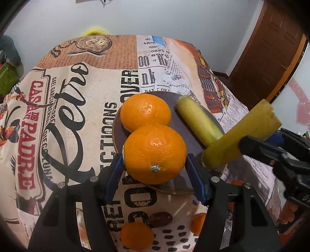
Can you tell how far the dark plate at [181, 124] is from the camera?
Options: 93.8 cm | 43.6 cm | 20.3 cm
20.3 cm
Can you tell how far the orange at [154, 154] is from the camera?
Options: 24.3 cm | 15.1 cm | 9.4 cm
9.4 cm
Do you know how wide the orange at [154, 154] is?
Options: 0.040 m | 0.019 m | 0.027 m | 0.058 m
0.058 m
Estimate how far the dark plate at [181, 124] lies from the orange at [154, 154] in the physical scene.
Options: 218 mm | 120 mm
120 mm
